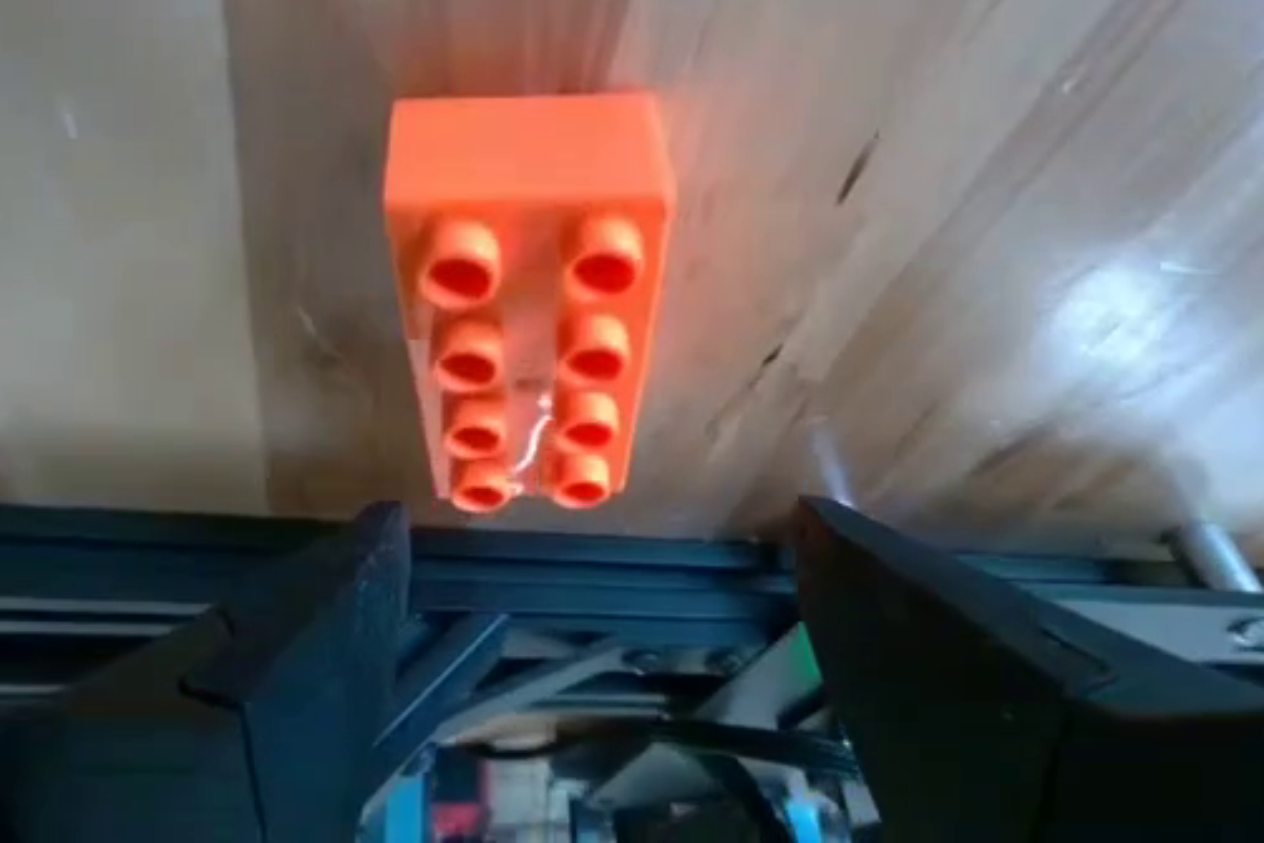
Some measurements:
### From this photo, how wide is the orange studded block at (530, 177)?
About 3.1cm across.

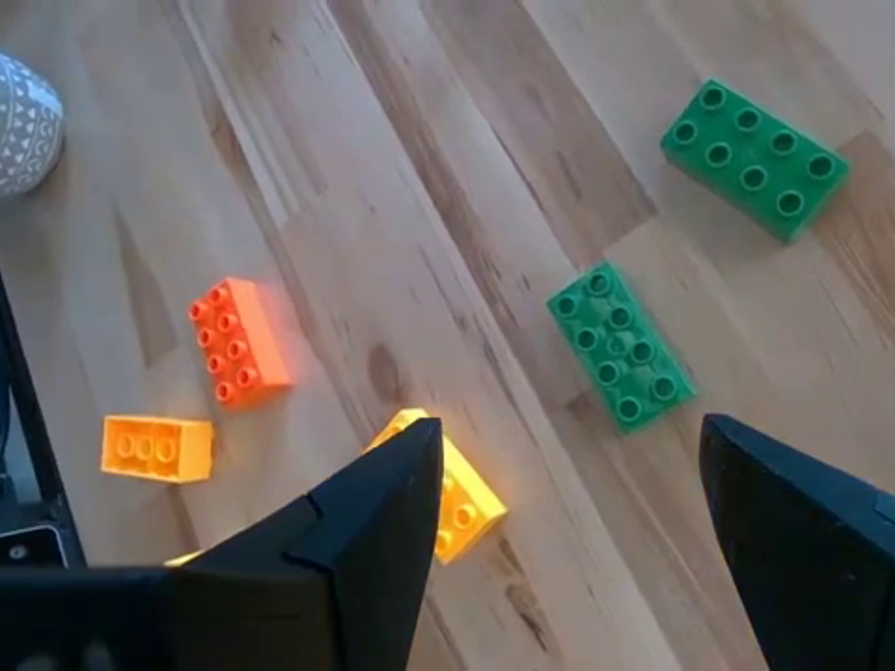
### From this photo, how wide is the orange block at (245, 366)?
About 3.8cm across.

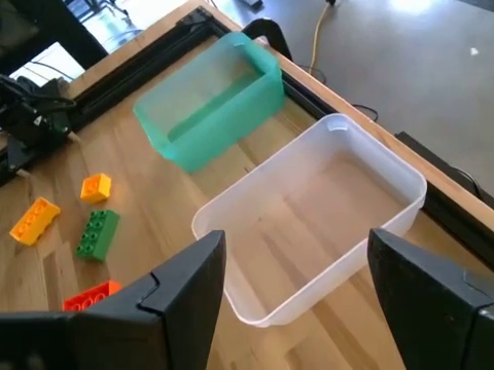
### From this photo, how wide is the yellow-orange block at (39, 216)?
About 3.9cm across.

